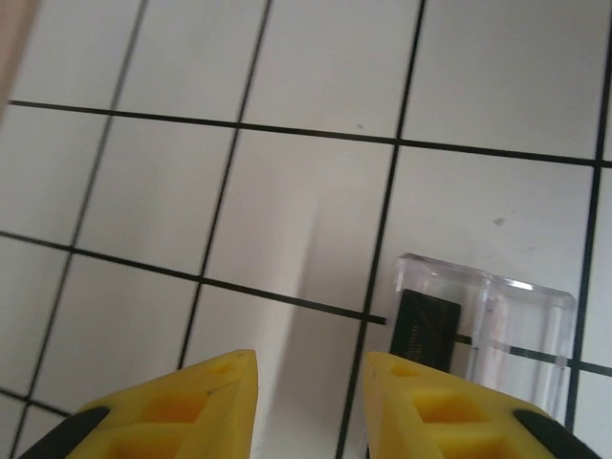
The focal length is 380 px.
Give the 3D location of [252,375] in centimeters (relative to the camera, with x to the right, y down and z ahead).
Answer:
(-1.2, 3.3, 8.7)

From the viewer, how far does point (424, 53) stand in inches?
8.69

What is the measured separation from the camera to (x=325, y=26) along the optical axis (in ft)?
0.784

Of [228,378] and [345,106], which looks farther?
[345,106]

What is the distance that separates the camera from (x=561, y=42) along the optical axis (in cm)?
20.3

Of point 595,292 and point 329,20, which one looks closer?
point 595,292

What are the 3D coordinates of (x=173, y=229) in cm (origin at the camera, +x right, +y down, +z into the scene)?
(-8.3, -0.2, 23.9)

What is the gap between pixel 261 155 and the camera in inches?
9.20

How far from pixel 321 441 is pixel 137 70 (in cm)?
26.9

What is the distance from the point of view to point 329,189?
22.0cm

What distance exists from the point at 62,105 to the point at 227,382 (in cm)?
29.3

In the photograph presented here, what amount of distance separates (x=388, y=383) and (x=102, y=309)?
0.224 metres

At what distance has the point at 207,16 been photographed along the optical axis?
0.861ft

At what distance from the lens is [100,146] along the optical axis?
265mm

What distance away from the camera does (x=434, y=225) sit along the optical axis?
0.664ft

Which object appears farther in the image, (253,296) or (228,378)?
(253,296)

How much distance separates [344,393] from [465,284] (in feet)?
0.277
